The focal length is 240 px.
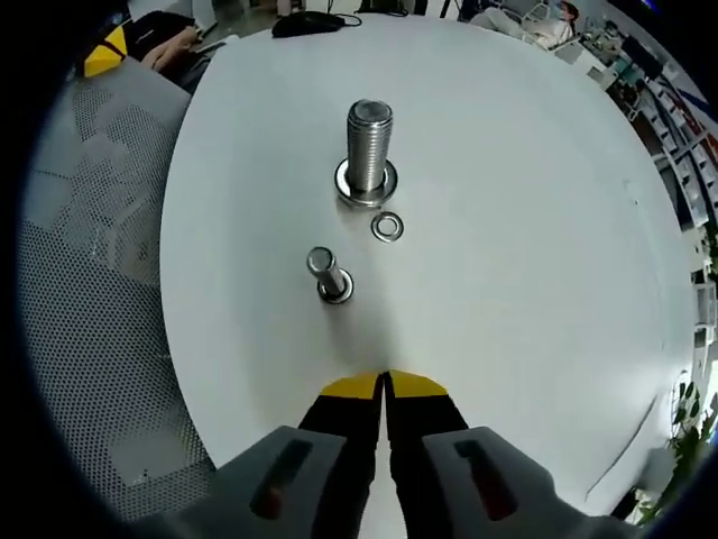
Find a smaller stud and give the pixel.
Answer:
[324, 270]

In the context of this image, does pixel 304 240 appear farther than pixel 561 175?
No

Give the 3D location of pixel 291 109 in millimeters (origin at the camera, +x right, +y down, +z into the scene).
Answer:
(-72, -139, 165)

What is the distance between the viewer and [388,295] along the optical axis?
0.445 ft

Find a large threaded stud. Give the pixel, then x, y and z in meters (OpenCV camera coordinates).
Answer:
[368, 140], at (-0.002, -0.055, 0.092)

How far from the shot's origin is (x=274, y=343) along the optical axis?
0.408 feet

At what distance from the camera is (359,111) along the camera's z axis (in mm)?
82

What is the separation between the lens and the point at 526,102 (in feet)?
0.66

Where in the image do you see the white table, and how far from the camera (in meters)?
(527,168), 0.170 meters

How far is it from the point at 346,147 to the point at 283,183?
0.172 feet

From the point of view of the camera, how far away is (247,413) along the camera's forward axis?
0.368 ft

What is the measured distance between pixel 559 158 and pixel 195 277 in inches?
13.95

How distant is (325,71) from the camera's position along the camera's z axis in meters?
0.18

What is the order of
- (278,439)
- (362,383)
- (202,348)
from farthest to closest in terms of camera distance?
1. (202,348)
2. (362,383)
3. (278,439)

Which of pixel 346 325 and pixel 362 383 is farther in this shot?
pixel 346 325

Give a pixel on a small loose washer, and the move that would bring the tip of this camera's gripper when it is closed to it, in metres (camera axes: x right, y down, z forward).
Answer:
(388, 227), offset (-0.002, -0.080, 0.017)

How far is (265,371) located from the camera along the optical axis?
120 millimetres

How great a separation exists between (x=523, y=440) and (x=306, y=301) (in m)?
0.19

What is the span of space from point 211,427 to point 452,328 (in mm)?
176

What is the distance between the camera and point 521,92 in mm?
208

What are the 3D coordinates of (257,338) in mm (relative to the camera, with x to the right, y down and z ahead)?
(-68, 42, 124)
